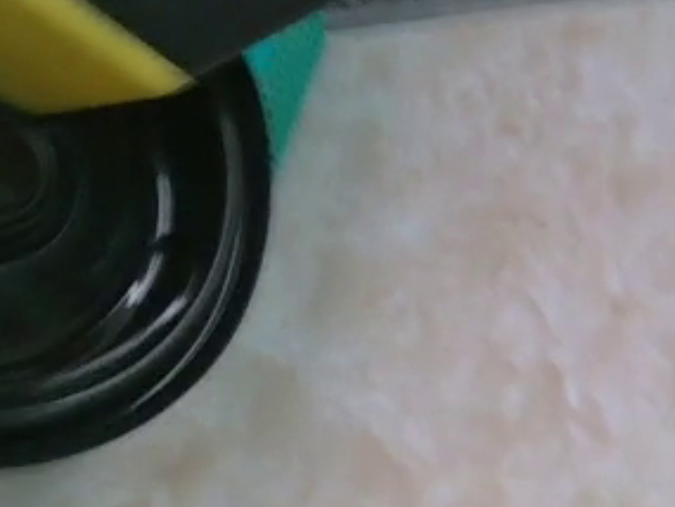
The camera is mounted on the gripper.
Note to self: check how much farther the spot at pixel (432,24) is from the camera than the spot at pixel (320,484). (in centimetres) Return JSON.
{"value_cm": 19.6}
What's the camera depth reading for the spot at pixel (534,84)? (in centimetres) Return JSON.
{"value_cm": 58.7}
Who's closer to the camera, the spot at pixel (557,432) or the spot at pixel (216,1)? Return JSON.
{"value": "spot at pixel (216,1)"}
Measure how far the spot at pixel (534,84) and the spot at pixel (432,24) are from each other. (in centimetres) Return JSON.
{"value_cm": 10.5}
